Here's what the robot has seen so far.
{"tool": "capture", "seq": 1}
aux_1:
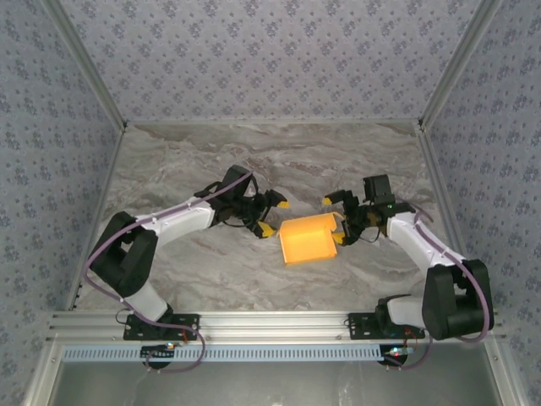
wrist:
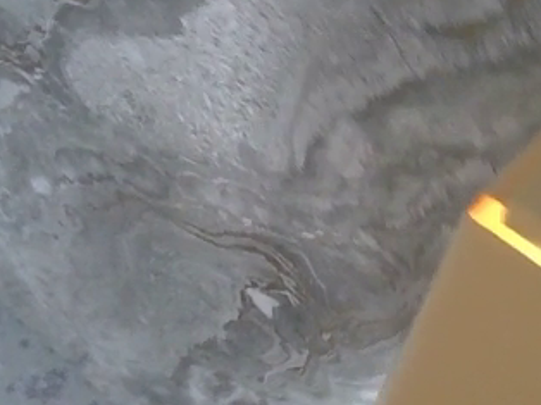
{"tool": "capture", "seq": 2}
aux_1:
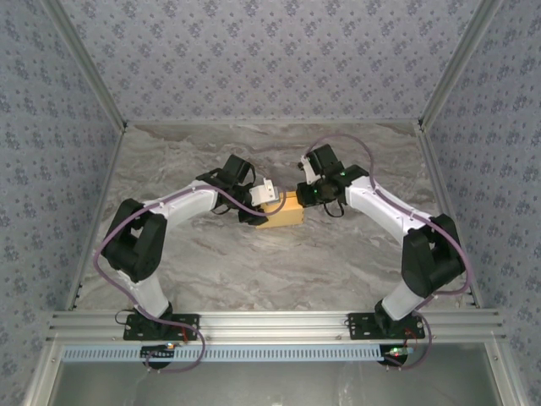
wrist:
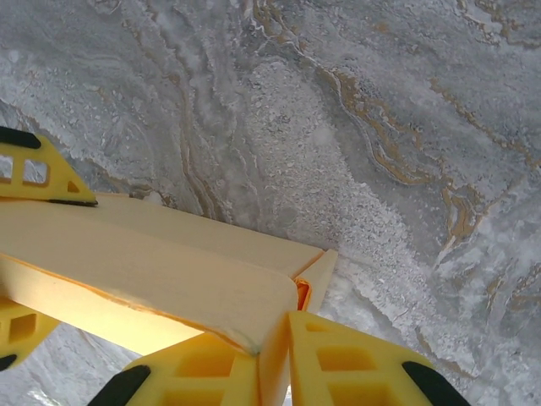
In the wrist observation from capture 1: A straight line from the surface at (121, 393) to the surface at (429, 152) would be 24.2 inches long.
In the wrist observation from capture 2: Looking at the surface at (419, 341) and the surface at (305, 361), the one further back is the surface at (419, 341).
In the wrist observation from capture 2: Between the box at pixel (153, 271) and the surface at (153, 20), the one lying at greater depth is the surface at (153, 20).
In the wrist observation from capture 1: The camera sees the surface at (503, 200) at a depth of 4.4 inches.
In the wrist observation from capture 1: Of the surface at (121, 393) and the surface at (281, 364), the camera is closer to the surface at (281, 364).
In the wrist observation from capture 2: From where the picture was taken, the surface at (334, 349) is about 2.8 inches away.
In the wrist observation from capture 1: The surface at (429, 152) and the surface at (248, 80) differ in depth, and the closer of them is the surface at (429, 152).
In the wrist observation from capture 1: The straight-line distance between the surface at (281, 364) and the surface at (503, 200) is 10.1 inches.
